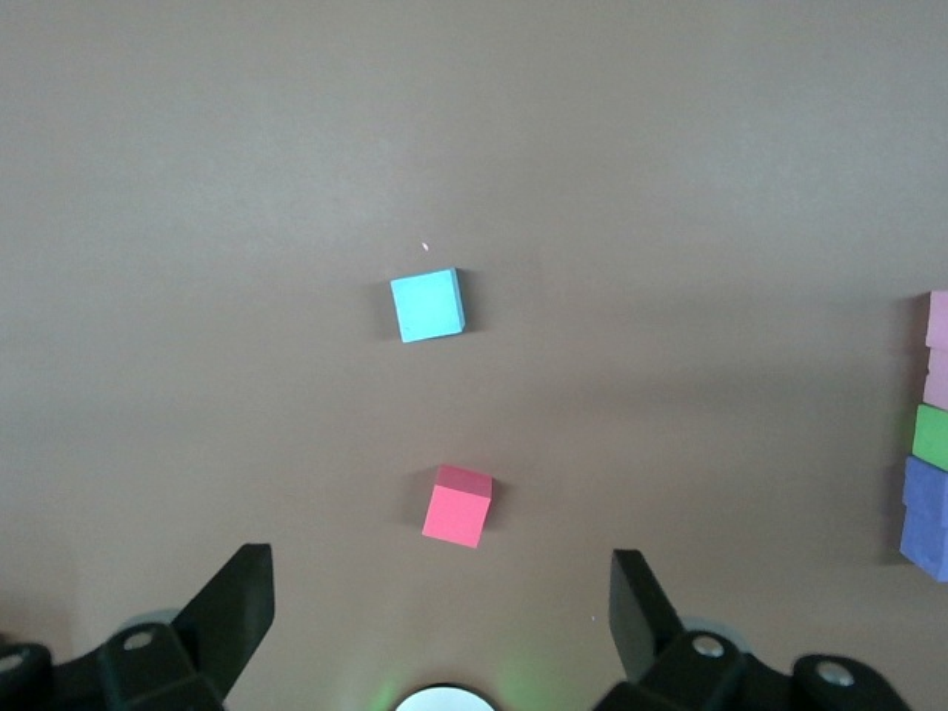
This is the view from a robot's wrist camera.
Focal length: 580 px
> on the wrist cam picture how far up or down is the light-blue cube seen at (430, 310) from where the fingers aim
Give it in inches. Leave out the unit. Count down as positive.
-3.0
> Sideways, where's the light-blue cube seen at (430, 310) compared to the fingertips, in inches? Leave out the unit. Use signs: + is right.
-1.5
> How far does the pink block seen at (459, 504) sit from the gripper fingertips, in inches? Leave out the unit.
17.6
> Would the gripper still be short of the light-blue cube seen at (430, 310) after advancing 30 inches in the direction it points?
nope
